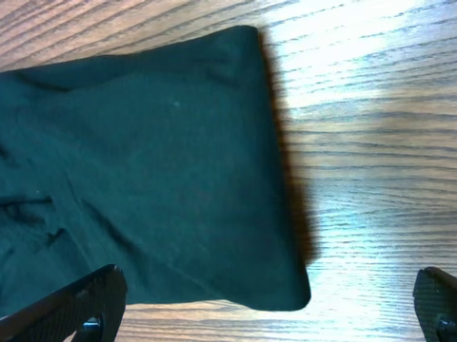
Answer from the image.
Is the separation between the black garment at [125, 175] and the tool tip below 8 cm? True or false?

False

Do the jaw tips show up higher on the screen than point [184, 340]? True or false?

True

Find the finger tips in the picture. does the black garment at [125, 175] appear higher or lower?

Higher

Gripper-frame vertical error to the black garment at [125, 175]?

Down by 2.4 cm

